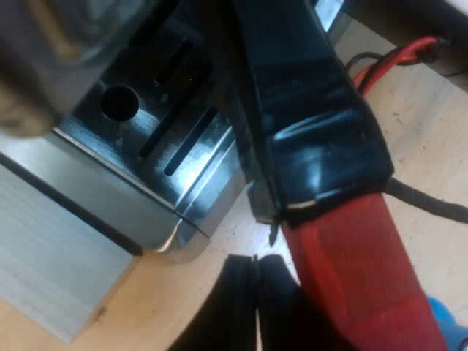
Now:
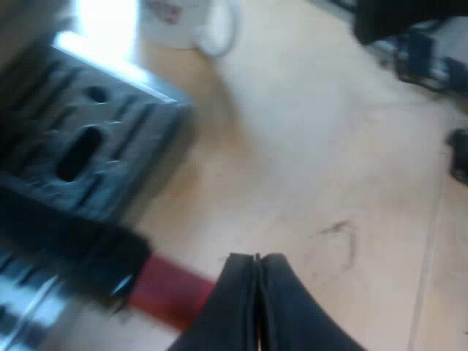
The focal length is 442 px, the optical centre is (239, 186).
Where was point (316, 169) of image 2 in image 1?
out of view
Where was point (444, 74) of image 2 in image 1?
out of view
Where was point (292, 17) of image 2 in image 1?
out of view
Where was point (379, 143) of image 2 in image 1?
out of view
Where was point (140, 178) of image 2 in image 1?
out of view
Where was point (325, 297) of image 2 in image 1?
out of view
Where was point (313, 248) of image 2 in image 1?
out of view
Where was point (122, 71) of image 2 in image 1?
out of view
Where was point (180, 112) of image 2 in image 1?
out of view
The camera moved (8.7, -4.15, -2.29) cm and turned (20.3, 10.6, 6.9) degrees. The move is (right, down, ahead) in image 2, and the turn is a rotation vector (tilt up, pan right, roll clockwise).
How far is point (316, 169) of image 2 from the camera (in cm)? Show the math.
Match in image 1: out of view, so can't triangulate
Depth ≈ 45.1 cm
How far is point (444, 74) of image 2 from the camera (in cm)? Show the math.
Match in image 1: out of view, so can't triangulate
Depth ≈ 52.0 cm
